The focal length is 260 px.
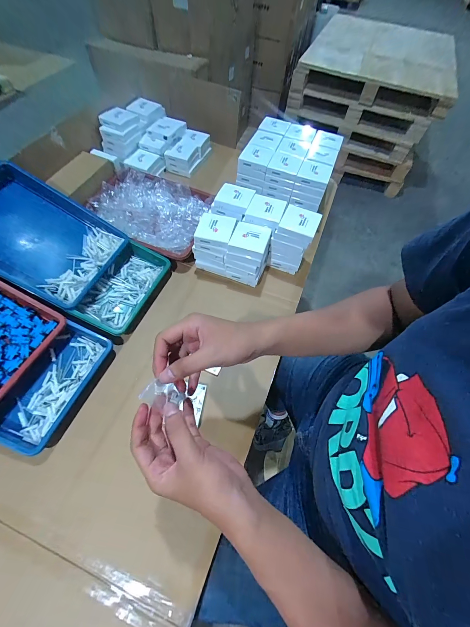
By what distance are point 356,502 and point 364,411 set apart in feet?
0.302

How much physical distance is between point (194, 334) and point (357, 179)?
2290mm

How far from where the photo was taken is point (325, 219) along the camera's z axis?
969mm

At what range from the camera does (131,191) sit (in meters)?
0.788

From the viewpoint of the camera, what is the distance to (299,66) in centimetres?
162.0

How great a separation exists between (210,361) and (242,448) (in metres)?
0.284

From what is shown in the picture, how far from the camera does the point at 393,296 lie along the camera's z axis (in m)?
0.417

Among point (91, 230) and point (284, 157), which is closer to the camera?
point (91, 230)

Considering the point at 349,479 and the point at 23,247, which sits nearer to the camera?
the point at 349,479

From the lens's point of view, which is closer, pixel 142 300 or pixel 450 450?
pixel 450 450

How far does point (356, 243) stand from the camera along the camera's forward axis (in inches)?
72.85

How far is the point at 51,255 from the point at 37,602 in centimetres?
61.4

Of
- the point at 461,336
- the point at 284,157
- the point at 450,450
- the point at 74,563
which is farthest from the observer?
the point at 284,157

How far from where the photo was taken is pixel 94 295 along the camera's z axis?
2.040 ft

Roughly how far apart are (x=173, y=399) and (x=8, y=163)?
2.167ft

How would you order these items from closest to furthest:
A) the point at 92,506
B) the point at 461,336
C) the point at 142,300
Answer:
the point at 461,336
the point at 92,506
the point at 142,300

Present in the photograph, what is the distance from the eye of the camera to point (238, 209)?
0.642 metres

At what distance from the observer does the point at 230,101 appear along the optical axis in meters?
0.868

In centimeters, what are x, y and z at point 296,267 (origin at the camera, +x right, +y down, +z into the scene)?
(16.5, -12.2, 70.0)

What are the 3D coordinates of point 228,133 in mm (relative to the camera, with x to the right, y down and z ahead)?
(-25, -728, 1058)

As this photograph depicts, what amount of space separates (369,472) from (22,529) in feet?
1.808

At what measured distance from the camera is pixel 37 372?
53.1cm

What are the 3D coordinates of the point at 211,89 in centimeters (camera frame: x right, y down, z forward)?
(-7.6, -72.1, 84.4)
